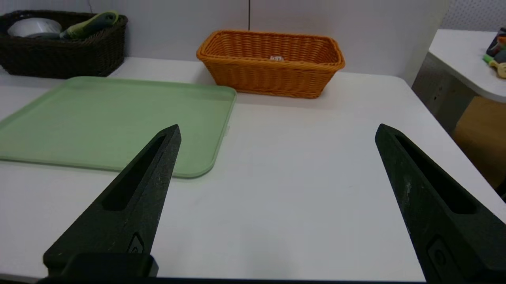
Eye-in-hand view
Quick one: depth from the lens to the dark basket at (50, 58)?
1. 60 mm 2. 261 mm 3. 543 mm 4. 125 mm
3. 543 mm

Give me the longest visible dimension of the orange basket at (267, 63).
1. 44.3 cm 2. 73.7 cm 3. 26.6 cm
3. 26.6 cm

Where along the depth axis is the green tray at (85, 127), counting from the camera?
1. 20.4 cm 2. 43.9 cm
2. 43.9 cm

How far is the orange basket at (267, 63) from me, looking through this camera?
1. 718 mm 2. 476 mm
2. 476 mm

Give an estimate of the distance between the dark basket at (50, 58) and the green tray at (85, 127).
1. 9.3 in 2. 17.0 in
1. 9.3 in

